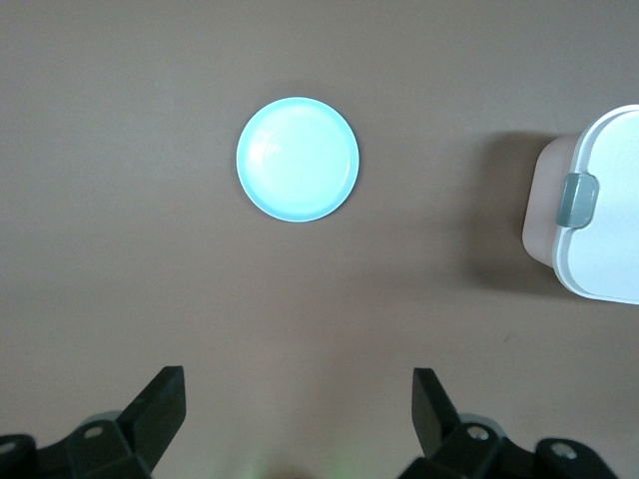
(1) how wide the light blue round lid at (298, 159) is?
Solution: 18.5 centimetres
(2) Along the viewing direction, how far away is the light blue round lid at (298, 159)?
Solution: 59.3 centimetres
